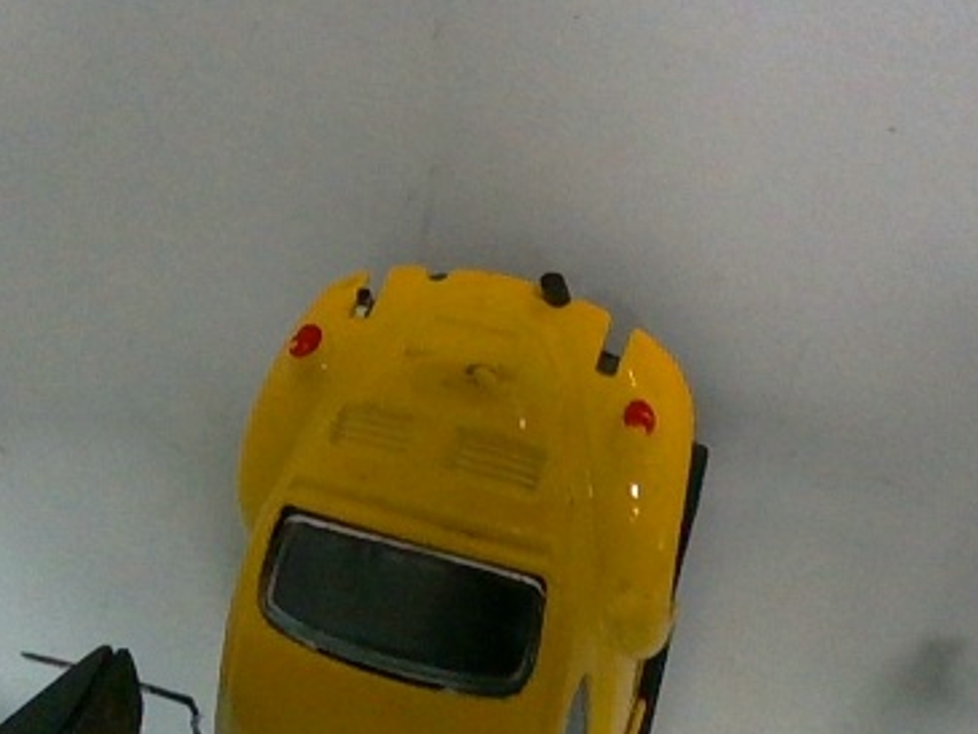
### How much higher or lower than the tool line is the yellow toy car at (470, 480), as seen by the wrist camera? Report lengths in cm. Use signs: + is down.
-2.1

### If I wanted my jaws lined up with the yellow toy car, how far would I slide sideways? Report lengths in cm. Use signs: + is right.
-0.8

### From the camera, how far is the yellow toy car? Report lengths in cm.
8.9

